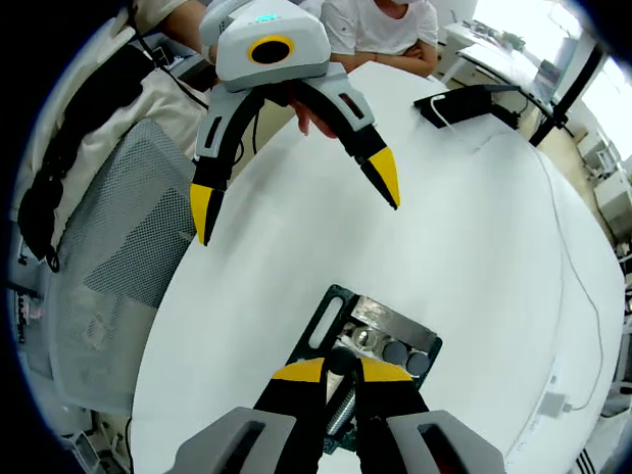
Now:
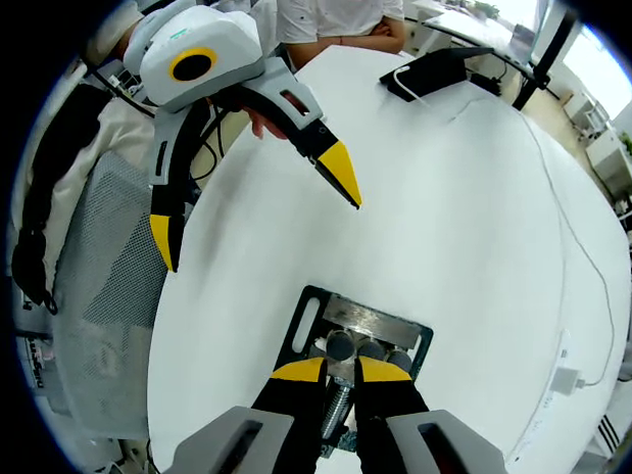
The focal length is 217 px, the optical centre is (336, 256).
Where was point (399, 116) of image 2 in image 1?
[430, 140]
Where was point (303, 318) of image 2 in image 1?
[324, 315]
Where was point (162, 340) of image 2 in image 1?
[167, 320]
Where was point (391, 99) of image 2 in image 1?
[423, 123]
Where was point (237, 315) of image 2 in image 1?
[255, 304]
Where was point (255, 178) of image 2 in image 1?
[290, 175]
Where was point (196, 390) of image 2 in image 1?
[196, 377]
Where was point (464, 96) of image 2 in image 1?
[488, 128]
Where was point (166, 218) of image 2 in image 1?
[210, 189]
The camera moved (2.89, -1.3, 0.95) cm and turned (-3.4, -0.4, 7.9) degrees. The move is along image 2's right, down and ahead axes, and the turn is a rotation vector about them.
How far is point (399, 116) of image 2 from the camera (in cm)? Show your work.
Match in image 1: (430, 140)
Lens distortion: too large to triangulate
Estimated depth ≈ 25.9 cm
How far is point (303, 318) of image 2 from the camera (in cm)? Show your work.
Match in image 1: (324, 315)
Lens distortion: small
Without the rotation = (324, 315) rotated by (3.4, 0.4, -7.9) degrees = (333, 302)
Disparity in x = 333 - 303 = 30 px
Pixels from centre = 333 - 336 = -3 px
Depth = (focal length * move right - pixels from centre * move ahead) / disparity = (217 * 2.89 - (-3) * 0.95) / 30 = (627.13 - (-2.85)) / 30 = 629.98 / 30 = 21.0 cm
